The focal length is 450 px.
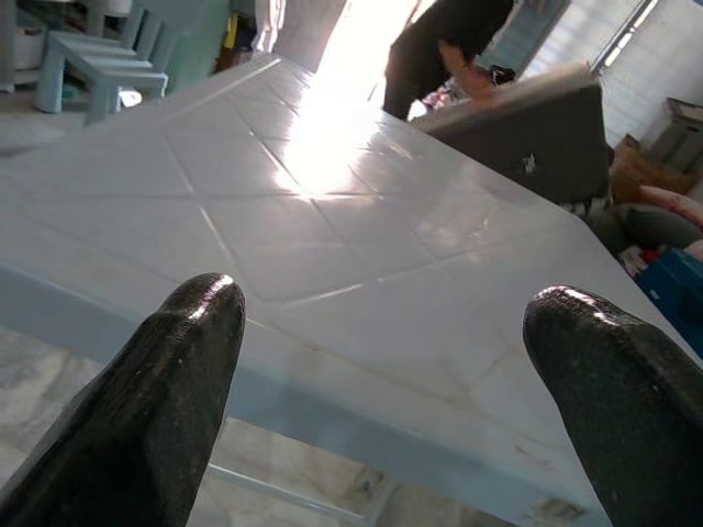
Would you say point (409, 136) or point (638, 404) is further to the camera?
point (409, 136)

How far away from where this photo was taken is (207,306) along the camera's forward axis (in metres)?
0.084

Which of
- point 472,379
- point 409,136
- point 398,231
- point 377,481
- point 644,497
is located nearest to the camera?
point 644,497

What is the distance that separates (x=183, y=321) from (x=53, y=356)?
1.094m

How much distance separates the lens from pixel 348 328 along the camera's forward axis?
0.943 ft

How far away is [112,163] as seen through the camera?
30.8 cm

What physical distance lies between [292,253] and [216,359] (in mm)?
244

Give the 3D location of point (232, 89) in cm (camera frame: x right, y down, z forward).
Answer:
(-16.0, -22.0, 57.3)

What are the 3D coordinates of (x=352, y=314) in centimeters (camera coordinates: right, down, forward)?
(-0.3, 3.6, 30.1)

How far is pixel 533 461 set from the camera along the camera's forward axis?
0.272 metres

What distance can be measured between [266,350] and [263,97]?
1.518 feet

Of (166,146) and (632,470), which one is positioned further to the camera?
(166,146)

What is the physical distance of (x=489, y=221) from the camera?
2.072ft

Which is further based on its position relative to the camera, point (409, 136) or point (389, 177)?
point (409, 136)

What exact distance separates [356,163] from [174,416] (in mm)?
520

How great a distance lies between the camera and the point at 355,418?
0.242m

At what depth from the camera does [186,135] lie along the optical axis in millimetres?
399

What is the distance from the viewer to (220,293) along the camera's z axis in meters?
0.091

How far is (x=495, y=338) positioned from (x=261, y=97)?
1.459 ft

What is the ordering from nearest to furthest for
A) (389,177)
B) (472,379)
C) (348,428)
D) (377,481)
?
(348,428) < (472,379) < (389,177) < (377,481)

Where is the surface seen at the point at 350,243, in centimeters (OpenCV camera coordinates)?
(-0.5, -1.5, 38.1)

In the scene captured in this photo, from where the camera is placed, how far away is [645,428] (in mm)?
69

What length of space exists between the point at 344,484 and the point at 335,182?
0.816m
